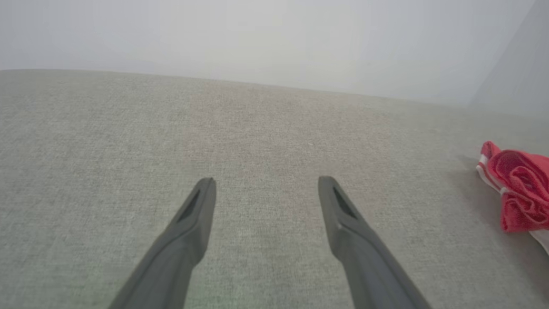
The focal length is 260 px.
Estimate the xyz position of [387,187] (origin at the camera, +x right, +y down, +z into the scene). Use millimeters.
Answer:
(95, 28, 218)

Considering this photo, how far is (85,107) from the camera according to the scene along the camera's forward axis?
0.848ft

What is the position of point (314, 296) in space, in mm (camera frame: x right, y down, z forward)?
(22, 78, 146)

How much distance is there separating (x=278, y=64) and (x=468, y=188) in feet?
1.355

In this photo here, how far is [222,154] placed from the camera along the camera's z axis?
8.72 inches

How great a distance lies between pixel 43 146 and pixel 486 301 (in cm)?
34.2

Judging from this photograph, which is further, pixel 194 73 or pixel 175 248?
pixel 194 73

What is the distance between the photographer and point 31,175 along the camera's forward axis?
181mm

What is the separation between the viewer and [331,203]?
0.083 m

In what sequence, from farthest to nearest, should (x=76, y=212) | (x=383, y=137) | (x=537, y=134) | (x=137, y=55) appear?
1. (x=137, y=55)
2. (x=537, y=134)
3. (x=383, y=137)
4. (x=76, y=212)

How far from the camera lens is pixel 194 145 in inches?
8.92

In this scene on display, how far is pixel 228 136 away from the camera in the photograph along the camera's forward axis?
24.2 cm

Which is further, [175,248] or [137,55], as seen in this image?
[137,55]

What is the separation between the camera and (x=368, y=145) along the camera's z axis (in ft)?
0.860

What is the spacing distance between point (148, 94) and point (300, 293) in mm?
267

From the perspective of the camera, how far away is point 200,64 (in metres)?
0.515

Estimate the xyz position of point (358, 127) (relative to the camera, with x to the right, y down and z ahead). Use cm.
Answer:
(9.4, -3.1, 28.9)

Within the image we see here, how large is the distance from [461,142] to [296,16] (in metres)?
0.360

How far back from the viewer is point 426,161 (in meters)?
0.256

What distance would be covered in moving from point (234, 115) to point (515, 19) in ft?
2.287

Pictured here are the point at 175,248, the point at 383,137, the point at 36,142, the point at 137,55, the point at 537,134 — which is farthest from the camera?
the point at 137,55

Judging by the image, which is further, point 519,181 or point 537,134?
point 537,134

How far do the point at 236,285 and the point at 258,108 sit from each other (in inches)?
7.79
